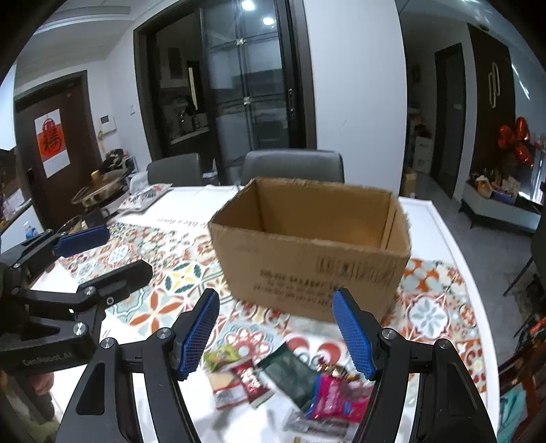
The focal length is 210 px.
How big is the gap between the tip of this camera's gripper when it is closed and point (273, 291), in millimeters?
148

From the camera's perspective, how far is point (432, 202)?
6.387ft

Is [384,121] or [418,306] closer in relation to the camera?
[418,306]

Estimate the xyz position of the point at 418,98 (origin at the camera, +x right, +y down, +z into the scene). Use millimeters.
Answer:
(2529, -2417, 2500)

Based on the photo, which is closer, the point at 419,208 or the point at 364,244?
the point at 364,244

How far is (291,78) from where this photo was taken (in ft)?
3.665

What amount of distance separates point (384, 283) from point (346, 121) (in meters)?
1.241

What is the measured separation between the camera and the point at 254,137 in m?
1.480

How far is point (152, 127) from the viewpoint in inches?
61.75

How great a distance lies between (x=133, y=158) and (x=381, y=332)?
2.426 m

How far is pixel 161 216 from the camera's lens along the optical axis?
0.626m

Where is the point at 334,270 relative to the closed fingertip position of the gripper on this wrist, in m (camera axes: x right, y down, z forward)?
(0.059, 0.000, 0.079)

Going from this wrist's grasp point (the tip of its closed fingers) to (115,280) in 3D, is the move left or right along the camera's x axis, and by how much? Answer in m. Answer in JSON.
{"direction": "left", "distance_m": 0.095}

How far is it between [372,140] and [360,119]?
156mm

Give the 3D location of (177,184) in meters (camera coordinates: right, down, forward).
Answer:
(-0.465, -0.240, 0.898)

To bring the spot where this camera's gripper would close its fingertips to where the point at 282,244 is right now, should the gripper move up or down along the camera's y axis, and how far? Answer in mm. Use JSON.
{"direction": "up", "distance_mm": 27}

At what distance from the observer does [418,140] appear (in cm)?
248.3

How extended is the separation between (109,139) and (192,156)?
5.678ft

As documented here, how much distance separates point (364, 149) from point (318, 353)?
50.67 inches

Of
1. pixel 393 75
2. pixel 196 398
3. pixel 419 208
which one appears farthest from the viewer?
pixel 393 75

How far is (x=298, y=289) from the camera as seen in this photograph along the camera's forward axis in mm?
250

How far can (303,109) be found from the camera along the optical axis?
3.862 ft

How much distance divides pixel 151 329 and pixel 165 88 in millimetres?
2714

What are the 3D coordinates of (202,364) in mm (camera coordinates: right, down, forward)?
(-103, 181, 240)

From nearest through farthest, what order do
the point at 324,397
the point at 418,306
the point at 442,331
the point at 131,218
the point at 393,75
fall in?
1. the point at 324,397
2. the point at 442,331
3. the point at 418,306
4. the point at 131,218
5. the point at 393,75

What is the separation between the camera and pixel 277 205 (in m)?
0.362

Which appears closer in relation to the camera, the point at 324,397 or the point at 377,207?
the point at 324,397
